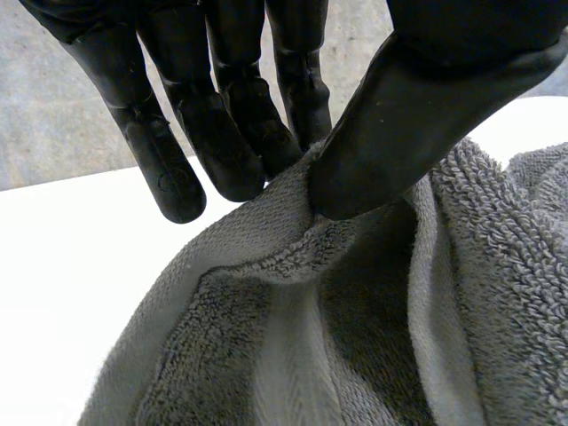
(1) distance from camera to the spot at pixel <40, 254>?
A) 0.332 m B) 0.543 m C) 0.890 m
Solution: A
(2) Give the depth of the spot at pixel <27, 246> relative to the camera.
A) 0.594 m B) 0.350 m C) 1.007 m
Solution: B
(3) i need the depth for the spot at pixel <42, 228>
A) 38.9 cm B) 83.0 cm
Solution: A
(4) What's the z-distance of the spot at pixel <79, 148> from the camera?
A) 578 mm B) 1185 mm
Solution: A
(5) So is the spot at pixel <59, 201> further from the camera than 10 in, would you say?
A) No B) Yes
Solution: B
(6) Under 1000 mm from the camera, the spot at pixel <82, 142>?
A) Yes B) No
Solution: A
